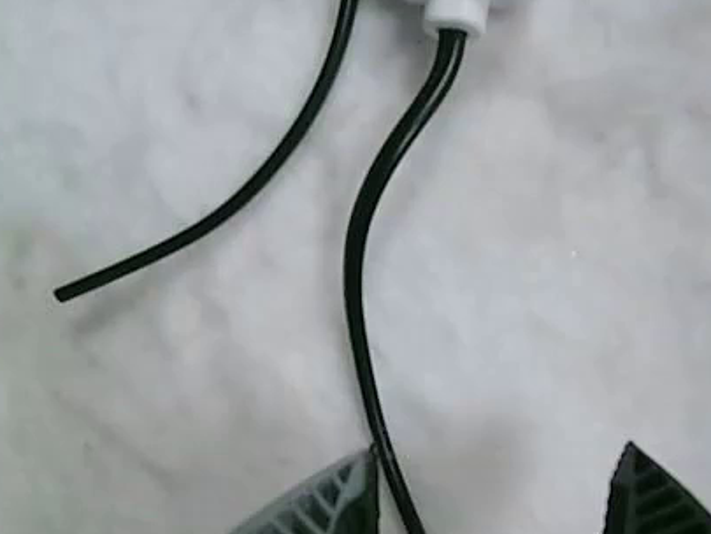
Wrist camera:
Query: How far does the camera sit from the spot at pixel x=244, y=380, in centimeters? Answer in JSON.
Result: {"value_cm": 15.0}
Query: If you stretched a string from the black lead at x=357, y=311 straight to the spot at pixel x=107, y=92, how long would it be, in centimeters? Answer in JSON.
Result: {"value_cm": 6.5}
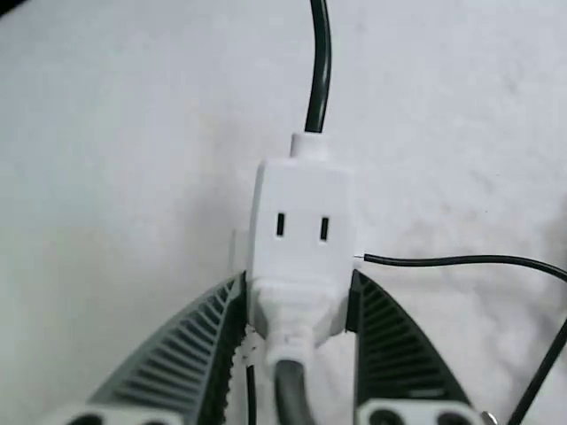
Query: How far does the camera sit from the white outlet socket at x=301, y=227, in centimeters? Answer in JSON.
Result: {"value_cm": 10.7}
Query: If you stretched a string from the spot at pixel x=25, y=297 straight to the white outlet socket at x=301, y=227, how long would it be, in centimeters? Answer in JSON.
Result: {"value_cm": 15.0}
